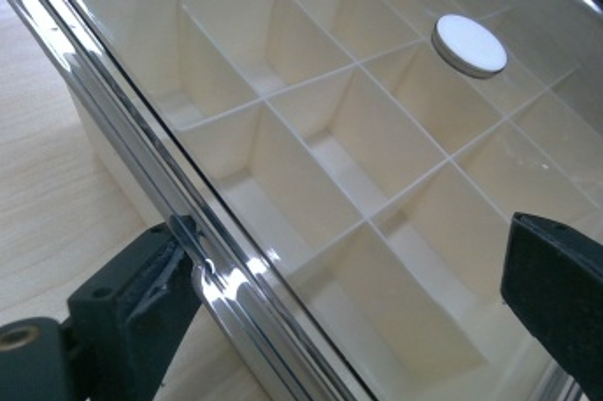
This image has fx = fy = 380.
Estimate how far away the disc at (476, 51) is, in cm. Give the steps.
Physical size ≈ 3.3 cm
Edge pixels: (436, 25), (501, 68)
Size in pixels = √((501 − 436)² + (68 − 25)²) = 78 px
Distance = focal length × physical size / size in pixels = 380 × 3.3 / 78 = 16.1 cm
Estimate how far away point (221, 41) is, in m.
0.193
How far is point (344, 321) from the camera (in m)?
0.165
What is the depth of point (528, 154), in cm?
20.0
